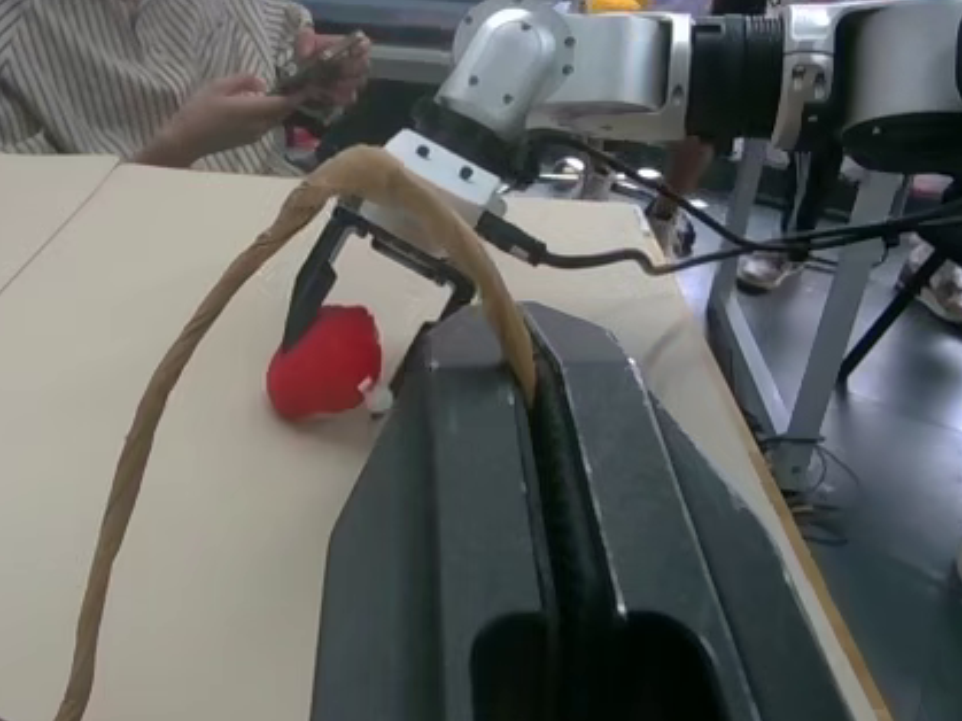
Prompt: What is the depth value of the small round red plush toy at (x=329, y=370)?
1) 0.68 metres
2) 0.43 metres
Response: 2

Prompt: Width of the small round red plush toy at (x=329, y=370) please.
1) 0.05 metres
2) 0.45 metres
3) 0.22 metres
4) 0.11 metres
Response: 1

